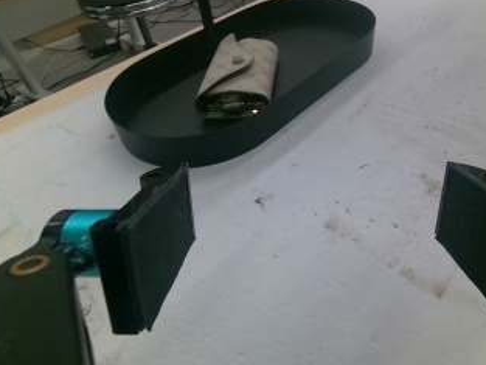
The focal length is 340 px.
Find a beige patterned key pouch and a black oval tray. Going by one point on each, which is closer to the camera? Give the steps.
Beige patterned key pouch: pixel (233, 95), depth ~ 28.0 cm
Black oval tray: pixel (319, 27), depth ~ 40.2 cm
Compare the depths: 28.0 < 40.2
Closer to the camera: beige patterned key pouch
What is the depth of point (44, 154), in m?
0.278
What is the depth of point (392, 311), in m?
0.167
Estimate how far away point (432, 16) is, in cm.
42.4
